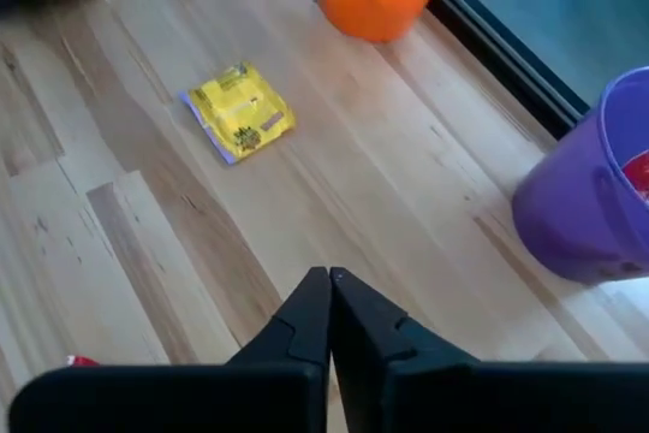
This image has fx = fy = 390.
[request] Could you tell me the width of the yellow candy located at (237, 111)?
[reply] Around 7.3 centimetres
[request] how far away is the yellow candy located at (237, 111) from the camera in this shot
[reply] Around 34.1 centimetres
